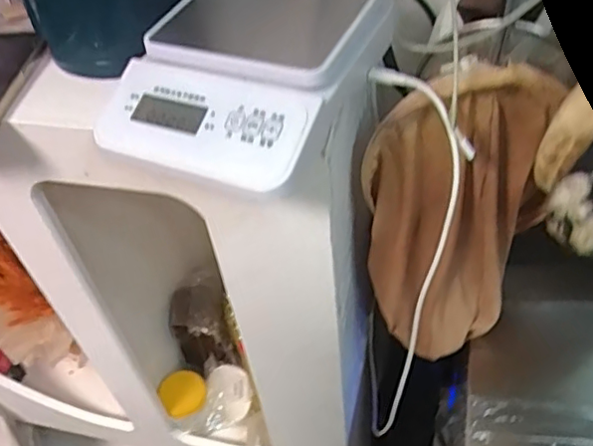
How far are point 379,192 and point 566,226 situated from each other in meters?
0.219

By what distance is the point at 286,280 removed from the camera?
54.7cm

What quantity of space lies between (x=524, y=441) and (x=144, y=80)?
1.378 feet

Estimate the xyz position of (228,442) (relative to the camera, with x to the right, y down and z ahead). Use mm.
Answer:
(-110, 354, 954)

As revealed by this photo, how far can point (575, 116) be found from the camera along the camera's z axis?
0.355 m

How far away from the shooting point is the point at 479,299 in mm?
542

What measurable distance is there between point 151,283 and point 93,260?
0.351 ft

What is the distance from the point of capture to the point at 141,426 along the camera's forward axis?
3.156ft

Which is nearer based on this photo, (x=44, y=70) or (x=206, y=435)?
(x=44, y=70)

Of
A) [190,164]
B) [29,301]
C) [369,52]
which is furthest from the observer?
[29,301]

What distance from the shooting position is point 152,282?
82.8 centimetres

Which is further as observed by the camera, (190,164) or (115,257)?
(115,257)

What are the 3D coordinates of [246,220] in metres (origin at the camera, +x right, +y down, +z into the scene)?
(-0.042, -0.002, 0.490)

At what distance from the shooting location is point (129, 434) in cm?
99.5

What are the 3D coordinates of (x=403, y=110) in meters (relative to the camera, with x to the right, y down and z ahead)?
(0.084, -0.088, 0.462)

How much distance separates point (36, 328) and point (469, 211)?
2.353 ft

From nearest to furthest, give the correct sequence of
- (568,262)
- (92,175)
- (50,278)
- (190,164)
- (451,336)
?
(190,164) < (92,175) < (451,336) < (50,278) < (568,262)

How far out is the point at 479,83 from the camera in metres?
0.442

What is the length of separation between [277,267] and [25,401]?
2.310 ft

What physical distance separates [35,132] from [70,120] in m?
0.037

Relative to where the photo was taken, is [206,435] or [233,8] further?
[206,435]

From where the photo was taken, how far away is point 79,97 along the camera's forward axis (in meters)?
0.482

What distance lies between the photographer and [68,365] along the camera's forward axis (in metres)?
1.085
